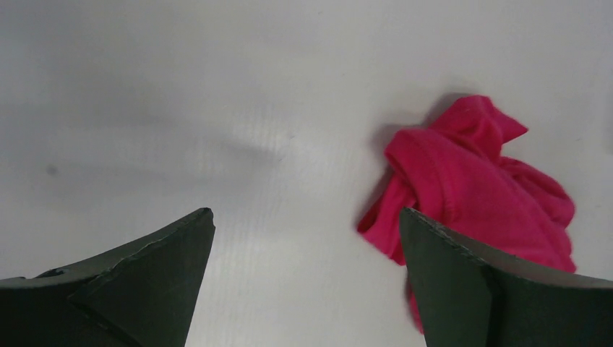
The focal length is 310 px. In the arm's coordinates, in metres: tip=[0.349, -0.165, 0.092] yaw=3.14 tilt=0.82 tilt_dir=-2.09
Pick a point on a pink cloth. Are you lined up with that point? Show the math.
Pink cloth: at (473, 188)
Going straight down, the gripper lands at: (254, 188)
Offset right in the image: about 0.152 m
Offset up in the image: about -0.005 m
Image right, in the arm's axes = (cos(yaw), sin(yaw)) = (cos(3.14), sin(3.14)) = (-1.000, 0.002)
Image up, in the arm's axes = (-sin(yaw), cos(yaw)) = (-0.002, -1.000)
Move = offset right * image right + offset up * image up = 0.152 * (-1.000, 0.002) + (-0.005) * (-0.002, -1.000) = (-0.152, 0.005) m
Target = tip + move = (0.349, -0.165) + (-0.152, 0.005) = (0.197, -0.160) m
Distance to move = sqrt((-0.152)^2 + 0.005^2) = 0.152 m
Lined up (within 0.02 m)? 0.152 >= 0.02, so no
